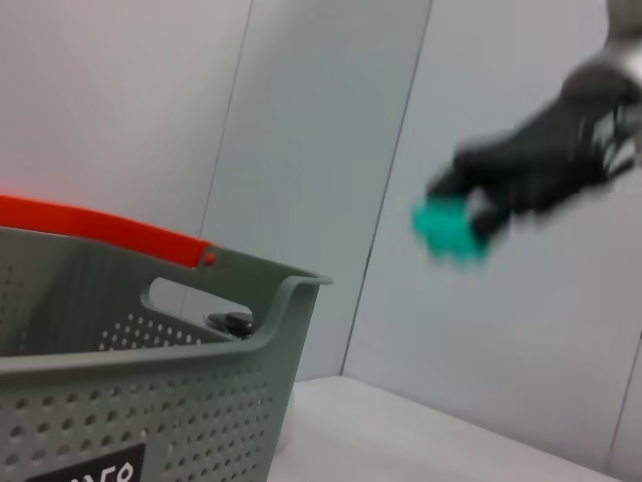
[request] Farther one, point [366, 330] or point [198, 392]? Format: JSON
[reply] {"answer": "point [366, 330]"}
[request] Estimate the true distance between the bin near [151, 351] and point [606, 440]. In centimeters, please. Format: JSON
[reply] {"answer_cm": 73.8}
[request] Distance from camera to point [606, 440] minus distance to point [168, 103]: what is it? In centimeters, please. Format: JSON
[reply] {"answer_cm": 23.6}
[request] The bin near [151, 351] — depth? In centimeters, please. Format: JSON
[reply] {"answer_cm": 25.7}
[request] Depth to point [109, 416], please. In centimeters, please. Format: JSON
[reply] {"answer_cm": 25.0}
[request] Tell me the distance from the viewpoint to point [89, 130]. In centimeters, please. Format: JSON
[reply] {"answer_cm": 51.0}
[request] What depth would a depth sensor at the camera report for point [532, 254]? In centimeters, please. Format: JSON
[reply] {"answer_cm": 85.6}
